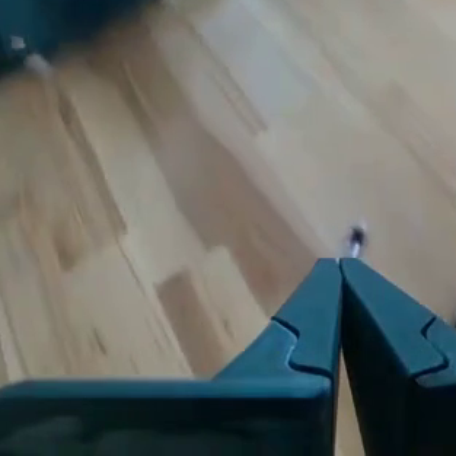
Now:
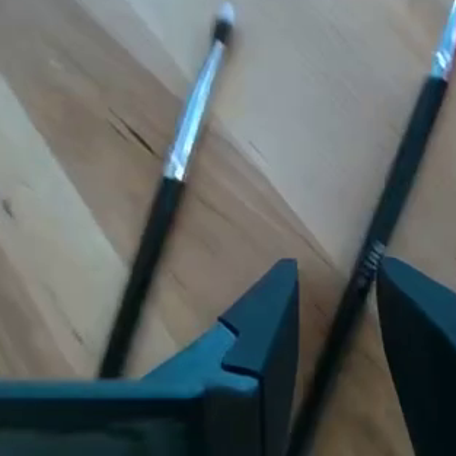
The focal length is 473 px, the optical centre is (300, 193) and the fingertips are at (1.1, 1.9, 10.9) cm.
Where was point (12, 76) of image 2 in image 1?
[231, 247]
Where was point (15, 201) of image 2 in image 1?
[230, 321]
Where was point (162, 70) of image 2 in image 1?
[322, 253]
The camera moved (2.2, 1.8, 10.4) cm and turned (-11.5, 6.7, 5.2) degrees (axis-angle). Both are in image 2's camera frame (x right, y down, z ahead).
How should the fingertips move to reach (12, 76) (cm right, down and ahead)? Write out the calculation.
Match in image 1: (231, 247)
Lens distortion: small
Without the rotation = (231, 247) rotated by (11.5, -6.7, -5.2) degrees = (175, 161)
Shift in x = 175 - 12 = 163 px
Pixels from centre = 175 - 300 = -125 px
Depth = (focal length * move right - pixels from centre * move ahead) / shift = (473 * 2.2 - (-125) * 10.4) / 163 = (1040.6 - (-1300)) / 163 = 2340.6 / 163 = 14.4 cm
Right of the camera = (x - centre x) * depth / focal length = (12 - 300) * 14.4 / 473 = -8.8 cm
Down from the camera = (y - centre y) * depth / focal length = (76 - 193) * 14.4 / 473 = -3.6 cm
From the fingertips = (right, down, depth) - fingertips = (-8.8, -3.6, 14.4) - (1.1, 1.9, 10.9) = (-9.9, -5.5, 3.5) cm
Between the fingers? no
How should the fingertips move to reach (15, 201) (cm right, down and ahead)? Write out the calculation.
Match in image 1: (230, 321)
Lens distortion: small
Without the rotation = (230, 321) rotated by (11.5, -6.7, -5.2) degrees = (183, 233)
Shift in x = 183 - 15 = 168 px
Pixels from centre = 183 - 300 = -117 px
Depth = (focal length * move right - pixels from centre * move ahead) / shift = (473 * 2.2 - (-117) * 10.4) / 168 = (1040.6 - (-1216.8)) / 168 = 2257.4 / 168 = 13.4 cm
Right of the camera = (x - centre x) * depth / focal length = (15 - 300) * 13.4 / 473 = -8.1 cm
Down from the camera = (y - centre y) * depth / focal length = (201 - 193) * 13.4 / 473 = 0.2 cm
From the fingertips = (right, down, depth) - fingertips = (-8.1, 0.2, 13.4) - (1.1, 1.9, 10.9) = (-9.2, -1.7, 2.5) cm
Between the fingers? no
